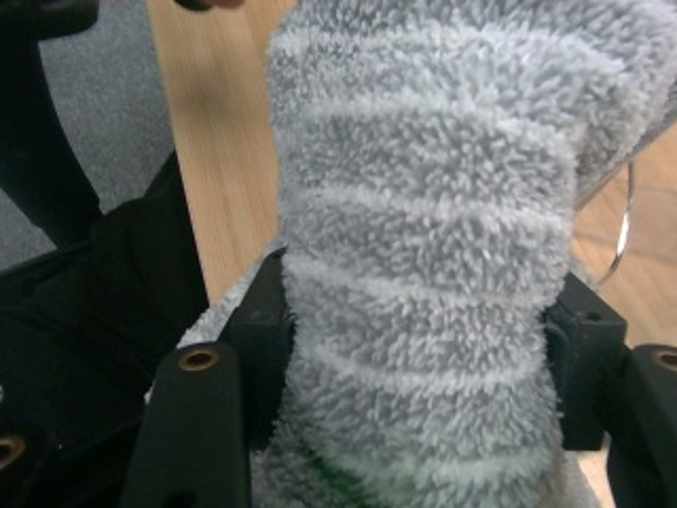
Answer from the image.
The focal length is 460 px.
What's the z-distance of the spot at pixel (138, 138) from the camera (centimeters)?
Around 103.6 centimeters.

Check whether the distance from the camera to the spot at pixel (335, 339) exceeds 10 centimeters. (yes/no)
No

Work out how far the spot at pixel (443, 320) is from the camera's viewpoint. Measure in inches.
Its depth is about 2.6 inches.

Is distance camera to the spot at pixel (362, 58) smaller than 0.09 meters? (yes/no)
Yes

